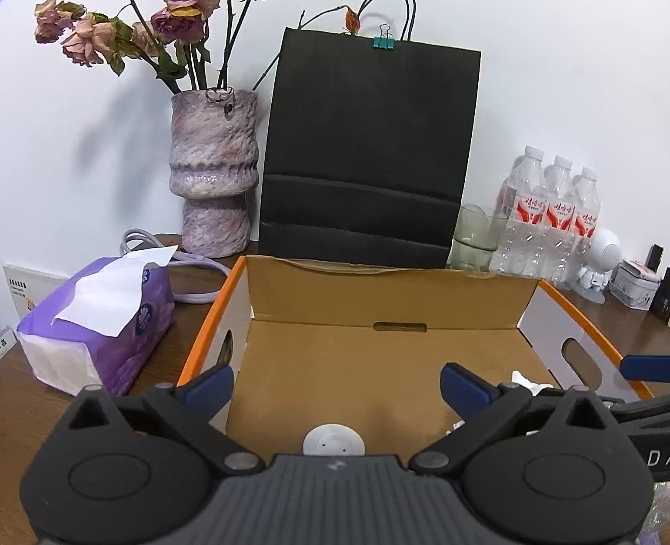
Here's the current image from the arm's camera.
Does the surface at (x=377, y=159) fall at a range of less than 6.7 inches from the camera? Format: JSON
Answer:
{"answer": false}
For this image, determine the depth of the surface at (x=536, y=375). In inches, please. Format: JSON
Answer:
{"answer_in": 10.8}
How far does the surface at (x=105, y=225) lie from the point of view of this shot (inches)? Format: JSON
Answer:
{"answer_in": 22.3}
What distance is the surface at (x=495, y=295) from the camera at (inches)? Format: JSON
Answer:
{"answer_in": 12.8}
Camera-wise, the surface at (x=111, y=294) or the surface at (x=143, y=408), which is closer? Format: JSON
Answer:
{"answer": "surface at (x=143, y=408)"}
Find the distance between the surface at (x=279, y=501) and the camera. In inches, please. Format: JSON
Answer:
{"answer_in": 1.8}
